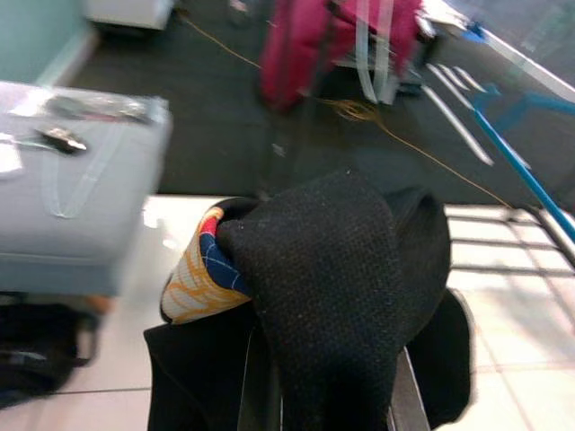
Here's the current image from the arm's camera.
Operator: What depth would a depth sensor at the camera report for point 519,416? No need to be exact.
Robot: 34 inches.
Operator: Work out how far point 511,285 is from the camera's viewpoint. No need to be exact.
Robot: 45 inches.
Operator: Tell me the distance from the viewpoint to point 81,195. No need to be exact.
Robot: 27 inches.
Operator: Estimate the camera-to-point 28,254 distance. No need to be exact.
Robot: 23 inches.
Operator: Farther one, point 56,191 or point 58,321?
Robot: Point 58,321.
